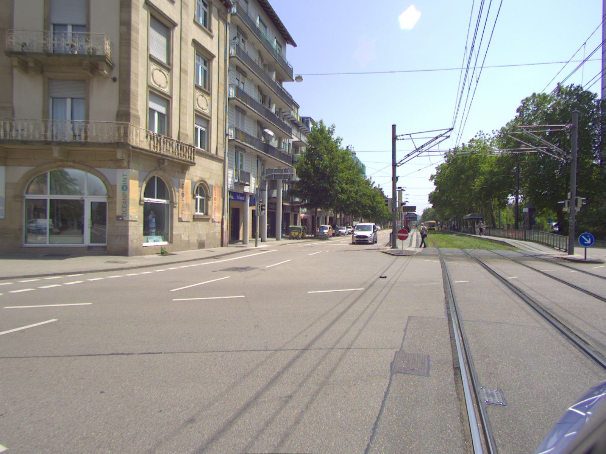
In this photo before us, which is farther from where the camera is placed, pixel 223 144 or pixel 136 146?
pixel 223 144

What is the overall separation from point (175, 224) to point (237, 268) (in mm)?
7291

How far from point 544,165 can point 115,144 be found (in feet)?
191

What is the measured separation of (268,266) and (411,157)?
48.7 feet

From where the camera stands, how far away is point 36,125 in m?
14.9

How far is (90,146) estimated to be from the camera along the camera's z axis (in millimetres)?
15056

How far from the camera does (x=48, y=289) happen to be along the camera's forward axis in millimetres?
8686

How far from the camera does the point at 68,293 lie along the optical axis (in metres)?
8.08

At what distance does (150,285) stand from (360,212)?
67.6 metres

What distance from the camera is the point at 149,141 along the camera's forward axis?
1674 centimetres

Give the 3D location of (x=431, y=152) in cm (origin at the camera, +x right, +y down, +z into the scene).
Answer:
(830, -464, 2492)

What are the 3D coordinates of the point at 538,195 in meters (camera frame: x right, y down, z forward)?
(33.62, -4.38, 56.35)

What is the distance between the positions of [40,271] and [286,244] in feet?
62.9

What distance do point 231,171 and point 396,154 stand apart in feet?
36.6

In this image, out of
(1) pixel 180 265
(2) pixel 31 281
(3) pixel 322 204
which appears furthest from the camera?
(3) pixel 322 204

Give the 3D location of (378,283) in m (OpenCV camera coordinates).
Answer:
(1.93, 1.40, 9.86)

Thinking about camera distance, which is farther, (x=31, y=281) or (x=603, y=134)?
(x=603, y=134)

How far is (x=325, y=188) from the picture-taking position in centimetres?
4440

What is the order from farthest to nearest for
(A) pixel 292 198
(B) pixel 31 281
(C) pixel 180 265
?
(A) pixel 292 198 → (C) pixel 180 265 → (B) pixel 31 281

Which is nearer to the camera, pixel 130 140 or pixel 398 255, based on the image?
pixel 130 140

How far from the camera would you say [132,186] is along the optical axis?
1642cm

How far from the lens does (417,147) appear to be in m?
24.0

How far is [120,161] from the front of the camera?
1564 cm
